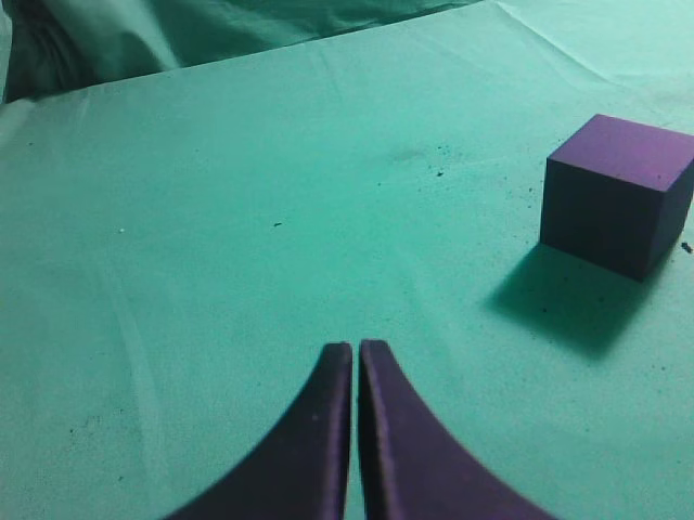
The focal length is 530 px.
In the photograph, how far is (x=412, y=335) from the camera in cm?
29.3

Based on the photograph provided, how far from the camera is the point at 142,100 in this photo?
61.7 centimetres

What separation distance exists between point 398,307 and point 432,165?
0.492ft

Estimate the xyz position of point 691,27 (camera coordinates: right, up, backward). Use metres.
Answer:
(0.337, 0.210, -0.525)

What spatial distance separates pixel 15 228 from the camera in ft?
1.470

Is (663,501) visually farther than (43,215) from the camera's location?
No

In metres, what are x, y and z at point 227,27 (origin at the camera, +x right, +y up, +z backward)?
(-0.150, 0.269, -0.673)

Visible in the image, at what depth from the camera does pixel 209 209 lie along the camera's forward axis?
425 mm

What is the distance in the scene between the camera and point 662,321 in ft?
0.897

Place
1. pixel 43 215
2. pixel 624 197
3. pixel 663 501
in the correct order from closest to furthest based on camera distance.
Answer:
1. pixel 663 501
2. pixel 624 197
3. pixel 43 215

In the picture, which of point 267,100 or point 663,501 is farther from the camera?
point 267,100

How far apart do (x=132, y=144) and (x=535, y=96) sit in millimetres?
385

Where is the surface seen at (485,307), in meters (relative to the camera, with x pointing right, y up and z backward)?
(0.078, -0.036, -0.300)

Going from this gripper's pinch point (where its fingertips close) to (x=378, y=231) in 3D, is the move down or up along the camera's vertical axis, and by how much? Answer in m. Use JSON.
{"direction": "up", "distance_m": 0.039}

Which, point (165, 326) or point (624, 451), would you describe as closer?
point (624, 451)

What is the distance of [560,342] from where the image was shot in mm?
273

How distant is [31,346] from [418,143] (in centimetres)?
31.5

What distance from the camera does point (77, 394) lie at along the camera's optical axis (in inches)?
11.90

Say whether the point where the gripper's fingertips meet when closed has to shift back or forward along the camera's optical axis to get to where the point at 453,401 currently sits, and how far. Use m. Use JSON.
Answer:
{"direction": "forward", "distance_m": 0.137}

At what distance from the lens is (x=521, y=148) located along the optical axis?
413mm

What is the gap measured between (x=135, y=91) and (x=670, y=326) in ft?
1.964

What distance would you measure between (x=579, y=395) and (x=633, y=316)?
0.059 metres

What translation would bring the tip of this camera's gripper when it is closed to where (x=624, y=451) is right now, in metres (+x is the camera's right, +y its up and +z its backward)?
(0.115, -0.057, -0.107)

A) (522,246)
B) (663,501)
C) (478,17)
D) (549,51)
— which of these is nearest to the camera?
(663,501)

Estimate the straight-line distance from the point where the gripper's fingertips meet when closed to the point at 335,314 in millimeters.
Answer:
195

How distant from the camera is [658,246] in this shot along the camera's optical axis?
28.7cm

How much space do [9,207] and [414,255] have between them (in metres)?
0.370
